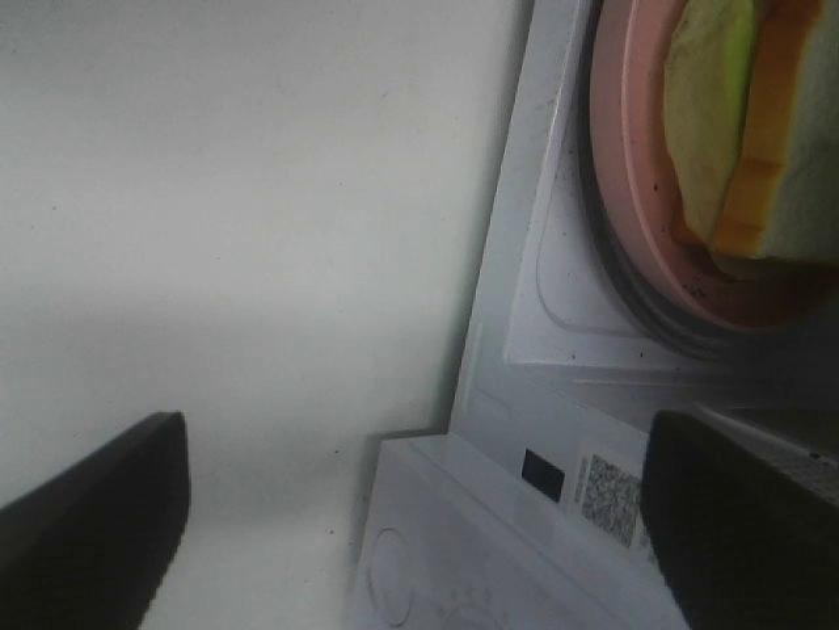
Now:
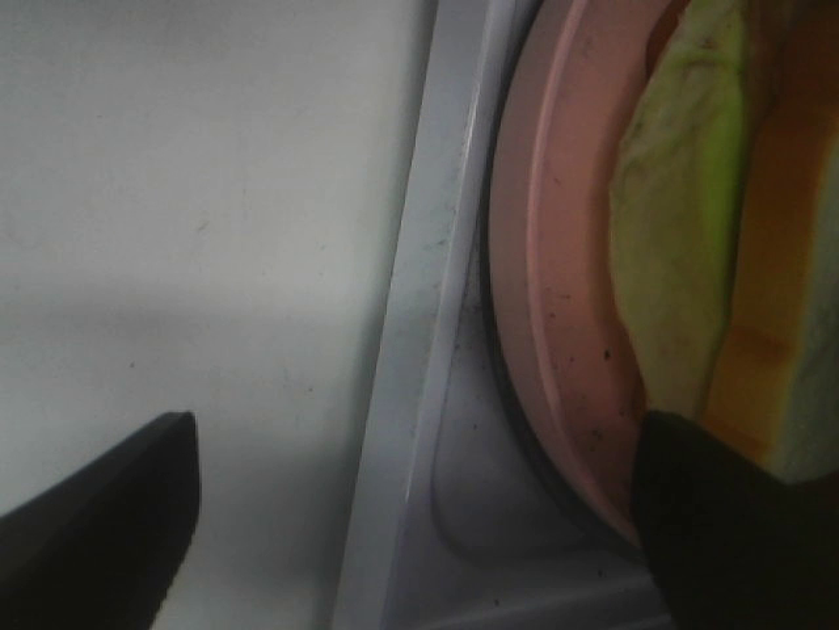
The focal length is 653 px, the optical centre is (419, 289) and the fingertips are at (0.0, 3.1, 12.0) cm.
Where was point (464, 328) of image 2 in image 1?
[562, 164]
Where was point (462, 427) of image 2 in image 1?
[556, 232]
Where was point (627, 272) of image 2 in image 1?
[674, 123]
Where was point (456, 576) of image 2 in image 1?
[549, 332]
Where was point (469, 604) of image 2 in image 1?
[557, 354]
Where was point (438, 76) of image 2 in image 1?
out of view
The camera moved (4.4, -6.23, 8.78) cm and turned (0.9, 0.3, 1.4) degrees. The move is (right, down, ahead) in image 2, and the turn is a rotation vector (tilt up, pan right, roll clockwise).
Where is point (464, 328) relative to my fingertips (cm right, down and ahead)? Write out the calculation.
Same point in image 1: (562, 164)
Lens distortion: small
Corrected for the turn = (562, 164) rotated by (-0.9, -0.3, -1.4) degrees = (555, 171)
Parallax in y = 171 - 328 = -157 px
Pixels from centre = 171 - 289 = -118 px
Depth = (focal length * move down - pixels from centre * move ahead) / parallax = (653 * (-6.23) - (-118) * 8.78) / (-157) = (-4068.19 - (-1036.04)) / (-157) = -3032.15 / (-157) = 19.3 cm
Right of the camera = (x - centre x) * depth / focal length = (464 - 419) * 19.3 / 653 = 1.3 cm
Down from the camera = (y - centre y) * depth / focal length = (328 - 289) * 19.3 / 653 = 1.2 cm
Offset = (right, down, depth) - fingertips = (1.3, 1.2, 19.3) - (0.0, 3.1, 12.0) = (1.3, -1.9, 7.3) cm
If I closed now, would that point be between the fingertips? no
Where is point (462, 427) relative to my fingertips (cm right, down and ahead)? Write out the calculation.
Same point in image 1: (556, 232)
Lens distortion: small
Corrected for the turn = (556, 232) rotated by (-0.9, -0.3, -1.4) degrees = (551, 239)
Parallax in y = 239 - 427 = -188 px
Pixels from centre = 239 - 289 = -50 px
Depth = (focal length * move down - pixels from centre * move ahead) / parallax = (653 * (-6.23) - (-50) * 8.78) / (-188) = (-4068.19 - (-439)) / (-188) = -3629.19 / (-188) = 19.3 cm
Right of the camera = (x - centre x) * depth / focal length = (462 - 419) * 19.3 / 653 = 1.3 cm
Down from the camera = (y - centre y) * depth / focal length = (427 - 289) * 19.3 / 653 = 4.1 cm
Offset = (right, down, depth) - fingertips = (1.3, 4.1, 19.3) - (0.0, 3.1, 12.0) = (1.3, 1.0, 7.3) cm
If I closed now, would that point be between the fingertips? no
